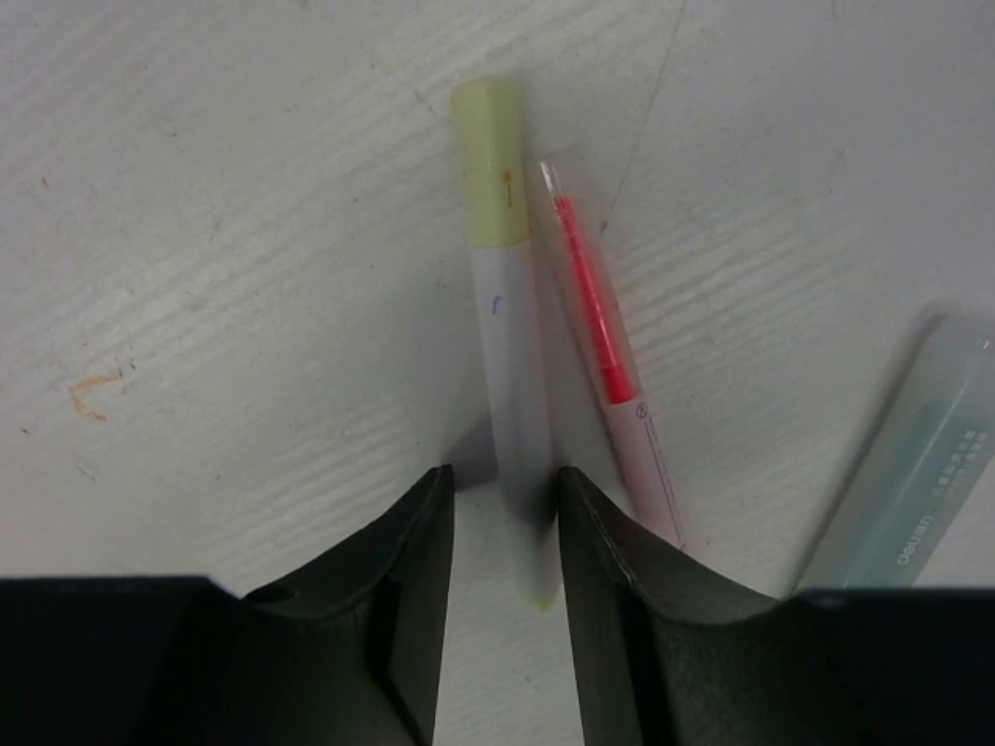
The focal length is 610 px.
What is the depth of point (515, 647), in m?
0.172
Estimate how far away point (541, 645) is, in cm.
17.1
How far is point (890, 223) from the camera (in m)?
0.128
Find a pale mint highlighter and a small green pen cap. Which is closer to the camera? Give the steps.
Pale mint highlighter: at (930, 451), depth ≈ 14.0 cm
Small green pen cap: at (485, 104), depth ≈ 12.0 cm
Depths: 12.0 < 14.0
Closer to the camera: small green pen cap
